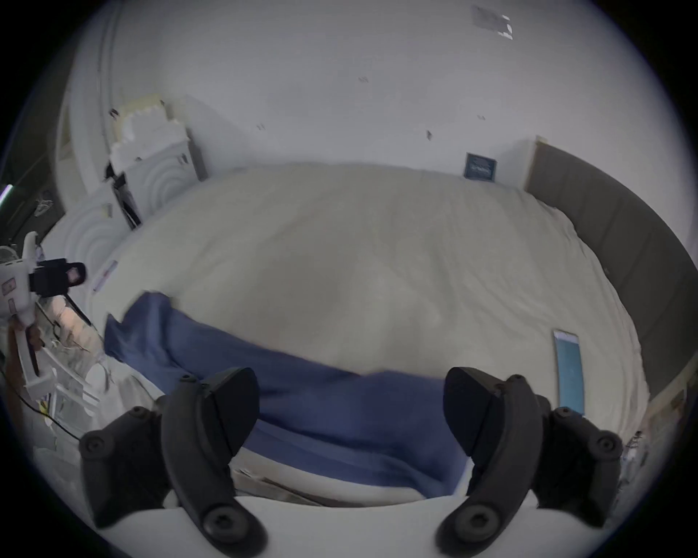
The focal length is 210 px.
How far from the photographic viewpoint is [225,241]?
1.536 ft

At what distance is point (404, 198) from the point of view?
592 mm

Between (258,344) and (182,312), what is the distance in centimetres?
19.6

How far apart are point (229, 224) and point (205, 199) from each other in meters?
0.41

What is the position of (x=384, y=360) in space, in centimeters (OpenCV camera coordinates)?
(4.7, 10.8, 25.9)

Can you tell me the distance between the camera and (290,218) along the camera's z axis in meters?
0.53

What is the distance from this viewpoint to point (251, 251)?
0.43 m

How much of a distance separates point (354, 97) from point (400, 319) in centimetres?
111.2

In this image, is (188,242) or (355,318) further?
(188,242)

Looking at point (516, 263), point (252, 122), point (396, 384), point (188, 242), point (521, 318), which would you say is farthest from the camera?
point (252, 122)

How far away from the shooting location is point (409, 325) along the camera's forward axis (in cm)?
29.2

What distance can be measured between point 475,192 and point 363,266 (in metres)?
0.62

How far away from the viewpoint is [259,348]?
0.888 feet

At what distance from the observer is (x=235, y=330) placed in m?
0.29

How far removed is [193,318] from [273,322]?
0.17 meters

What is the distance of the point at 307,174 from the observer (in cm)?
83.3

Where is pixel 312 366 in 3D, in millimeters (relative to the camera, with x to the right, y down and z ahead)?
(-49, 115, 256)

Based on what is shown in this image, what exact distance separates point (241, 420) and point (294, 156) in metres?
1.33

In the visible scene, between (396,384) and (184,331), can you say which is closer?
(396,384)

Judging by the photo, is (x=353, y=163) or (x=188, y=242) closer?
(x=188, y=242)

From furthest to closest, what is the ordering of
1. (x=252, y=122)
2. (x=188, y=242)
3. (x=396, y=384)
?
1. (x=252, y=122)
2. (x=188, y=242)
3. (x=396, y=384)

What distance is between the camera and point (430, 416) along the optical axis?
19.6 centimetres

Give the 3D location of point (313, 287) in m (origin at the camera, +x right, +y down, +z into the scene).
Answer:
(-0.061, 0.014, 0.353)
